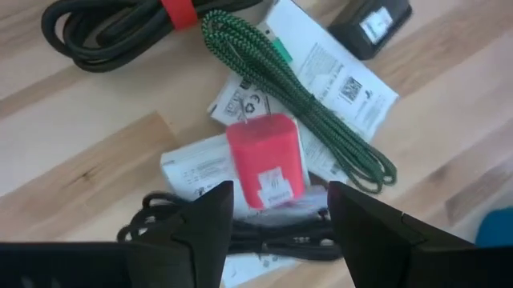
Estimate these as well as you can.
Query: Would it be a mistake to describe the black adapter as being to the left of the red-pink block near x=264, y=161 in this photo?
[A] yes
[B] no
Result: A
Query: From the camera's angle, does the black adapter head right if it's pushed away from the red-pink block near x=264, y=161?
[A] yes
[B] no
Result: A
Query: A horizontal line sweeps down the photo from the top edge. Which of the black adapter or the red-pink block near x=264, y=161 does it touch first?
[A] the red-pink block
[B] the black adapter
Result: B
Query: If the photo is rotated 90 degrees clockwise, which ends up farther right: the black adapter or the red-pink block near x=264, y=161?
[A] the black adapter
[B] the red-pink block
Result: A
